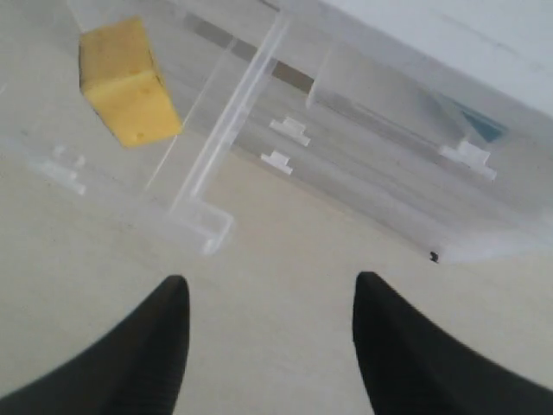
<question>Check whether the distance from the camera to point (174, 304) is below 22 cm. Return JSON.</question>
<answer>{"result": true}</answer>
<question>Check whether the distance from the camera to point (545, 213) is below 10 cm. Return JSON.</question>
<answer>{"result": false}</answer>
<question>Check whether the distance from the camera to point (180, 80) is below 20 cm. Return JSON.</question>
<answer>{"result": false}</answer>
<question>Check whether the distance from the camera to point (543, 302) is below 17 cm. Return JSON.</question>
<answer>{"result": false}</answer>
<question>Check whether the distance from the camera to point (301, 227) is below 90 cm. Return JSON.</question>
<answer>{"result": true}</answer>
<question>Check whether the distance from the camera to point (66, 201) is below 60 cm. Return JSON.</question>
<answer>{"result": true}</answer>
